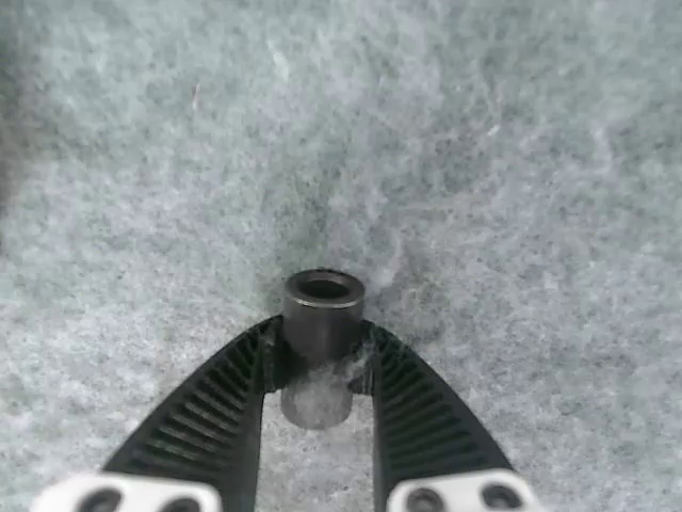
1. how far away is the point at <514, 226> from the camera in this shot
11.3 centimetres
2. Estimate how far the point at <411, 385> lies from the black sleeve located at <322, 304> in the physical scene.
2.5 centimetres
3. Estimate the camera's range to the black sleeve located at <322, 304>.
10.2 centimetres
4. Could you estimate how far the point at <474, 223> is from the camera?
11.3 centimetres
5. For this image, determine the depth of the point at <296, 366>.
10.9 centimetres
